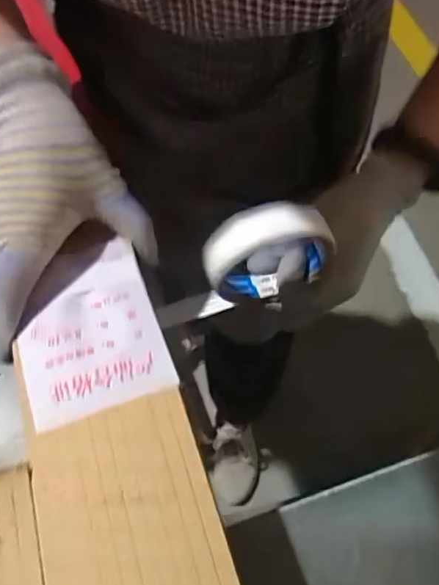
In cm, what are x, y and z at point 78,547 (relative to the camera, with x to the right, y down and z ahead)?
(-6.5, 11.7, 22.2)

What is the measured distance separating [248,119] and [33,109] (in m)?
0.184

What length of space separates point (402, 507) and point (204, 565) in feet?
0.505

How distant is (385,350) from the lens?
130.3cm

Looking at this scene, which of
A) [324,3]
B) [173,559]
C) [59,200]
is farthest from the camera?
[59,200]

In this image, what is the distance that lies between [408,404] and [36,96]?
3.929 ft

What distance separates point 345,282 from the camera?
13.91 inches

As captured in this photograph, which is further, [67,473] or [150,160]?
[150,160]

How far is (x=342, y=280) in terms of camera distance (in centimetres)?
35.4

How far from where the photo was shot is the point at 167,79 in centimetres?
40.8

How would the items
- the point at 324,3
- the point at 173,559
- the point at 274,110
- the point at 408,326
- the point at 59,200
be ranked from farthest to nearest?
the point at 408,326 > the point at 274,110 > the point at 59,200 > the point at 324,3 > the point at 173,559

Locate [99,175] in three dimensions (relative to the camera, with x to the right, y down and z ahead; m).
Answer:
(-0.073, -0.071, 0.301)

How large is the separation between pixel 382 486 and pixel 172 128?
328 millimetres

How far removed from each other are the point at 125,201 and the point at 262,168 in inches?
6.01

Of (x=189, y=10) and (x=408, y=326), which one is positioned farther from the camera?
(x=408, y=326)

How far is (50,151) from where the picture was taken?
0.288 metres

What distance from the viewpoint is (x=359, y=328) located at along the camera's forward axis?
1.327 m

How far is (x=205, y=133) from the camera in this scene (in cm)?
42.1

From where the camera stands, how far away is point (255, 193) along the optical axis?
0.425 meters

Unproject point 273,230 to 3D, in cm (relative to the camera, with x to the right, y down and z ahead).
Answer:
(3.4, -3.9, 29.8)

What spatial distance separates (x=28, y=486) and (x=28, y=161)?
17.6cm

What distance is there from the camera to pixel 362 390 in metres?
1.269

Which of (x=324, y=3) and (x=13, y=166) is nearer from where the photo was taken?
(x=324, y=3)
